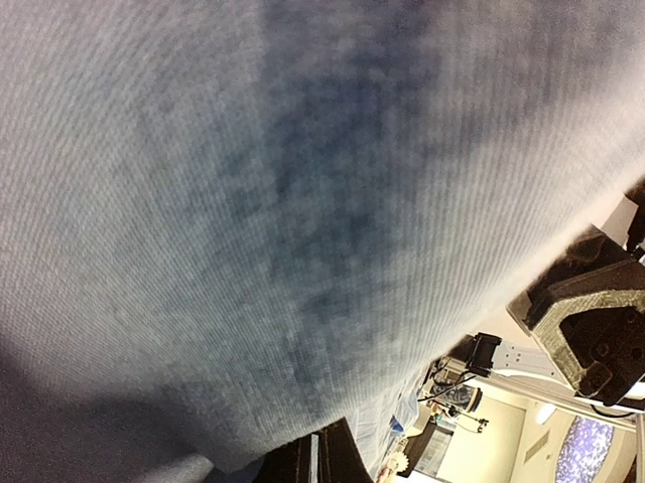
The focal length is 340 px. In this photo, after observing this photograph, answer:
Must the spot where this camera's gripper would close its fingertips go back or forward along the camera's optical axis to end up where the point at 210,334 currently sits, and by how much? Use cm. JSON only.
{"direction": "back", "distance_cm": 3.1}

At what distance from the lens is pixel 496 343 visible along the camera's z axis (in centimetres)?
60.9

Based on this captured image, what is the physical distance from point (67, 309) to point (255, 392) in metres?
0.041

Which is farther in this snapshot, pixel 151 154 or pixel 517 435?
pixel 517 435

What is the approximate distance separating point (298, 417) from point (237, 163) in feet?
0.176

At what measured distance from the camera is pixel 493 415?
4.172 metres

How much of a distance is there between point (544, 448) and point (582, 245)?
481.1cm

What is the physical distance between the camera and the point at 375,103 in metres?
0.053

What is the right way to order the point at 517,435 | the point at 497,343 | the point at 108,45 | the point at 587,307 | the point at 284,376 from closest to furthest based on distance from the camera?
1. the point at 108,45
2. the point at 284,376
3. the point at 587,307
4. the point at 497,343
5. the point at 517,435

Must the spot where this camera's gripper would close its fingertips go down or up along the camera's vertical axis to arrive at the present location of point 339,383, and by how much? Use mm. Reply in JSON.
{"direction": "up", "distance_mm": 22}

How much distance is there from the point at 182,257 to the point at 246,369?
0.026 m

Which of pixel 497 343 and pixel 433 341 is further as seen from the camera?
pixel 497 343

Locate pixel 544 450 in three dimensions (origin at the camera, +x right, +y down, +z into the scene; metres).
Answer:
(2.866, 2.662, 2.989)

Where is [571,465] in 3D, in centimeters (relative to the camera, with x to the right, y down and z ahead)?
(261.3, 232.4, 222.0)

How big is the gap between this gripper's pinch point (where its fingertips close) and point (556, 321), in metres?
0.089

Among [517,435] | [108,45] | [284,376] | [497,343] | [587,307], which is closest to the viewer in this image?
[108,45]

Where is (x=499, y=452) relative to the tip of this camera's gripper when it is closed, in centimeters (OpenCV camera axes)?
(271.0, 310.6, 369.9)

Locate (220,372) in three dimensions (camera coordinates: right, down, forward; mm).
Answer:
(-19, 28, 64)

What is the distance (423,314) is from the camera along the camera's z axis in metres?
0.064

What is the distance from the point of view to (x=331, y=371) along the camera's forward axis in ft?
0.216

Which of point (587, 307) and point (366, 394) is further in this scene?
point (587, 307)

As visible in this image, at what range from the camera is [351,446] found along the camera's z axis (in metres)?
0.066

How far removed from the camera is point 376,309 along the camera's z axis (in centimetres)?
6.2

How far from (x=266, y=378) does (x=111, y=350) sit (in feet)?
0.104

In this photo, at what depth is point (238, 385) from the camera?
0.214ft

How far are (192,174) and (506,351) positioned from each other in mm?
698

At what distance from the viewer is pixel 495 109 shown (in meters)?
0.052
